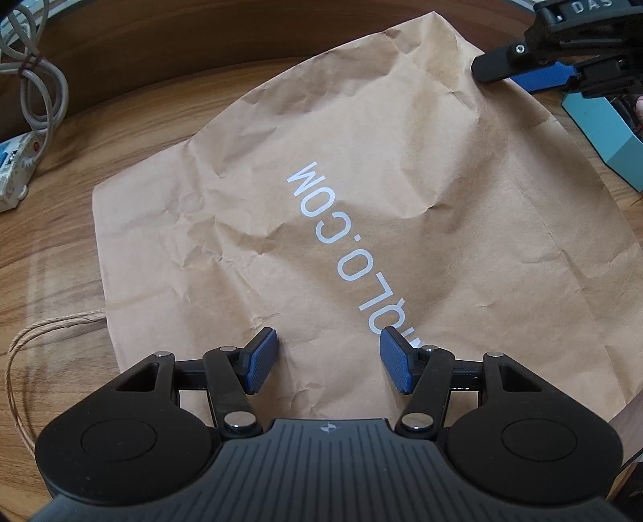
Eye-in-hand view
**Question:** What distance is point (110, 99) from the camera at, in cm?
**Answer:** Roughly 21.1 cm

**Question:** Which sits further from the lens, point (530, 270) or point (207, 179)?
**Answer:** Point (207, 179)

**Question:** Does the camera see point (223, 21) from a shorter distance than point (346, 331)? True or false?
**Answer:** False

